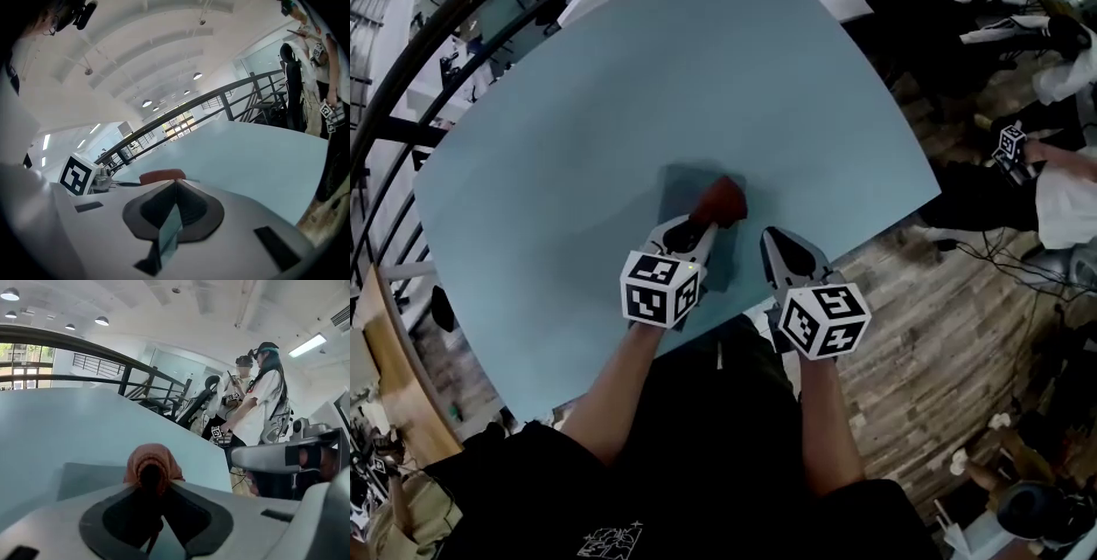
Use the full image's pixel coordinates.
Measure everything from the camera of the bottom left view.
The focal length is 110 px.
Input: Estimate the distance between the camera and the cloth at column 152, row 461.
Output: about 8 centimetres
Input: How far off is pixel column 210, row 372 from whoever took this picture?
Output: about 531 centimetres
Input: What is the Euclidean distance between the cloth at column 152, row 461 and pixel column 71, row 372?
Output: about 811 centimetres
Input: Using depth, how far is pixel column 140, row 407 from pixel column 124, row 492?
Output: about 56 centimetres
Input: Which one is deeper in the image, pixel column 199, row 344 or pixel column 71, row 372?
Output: pixel column 71, row 372
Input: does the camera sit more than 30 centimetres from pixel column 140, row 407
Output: yes
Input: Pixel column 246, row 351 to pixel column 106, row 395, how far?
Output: about 444 centimetres
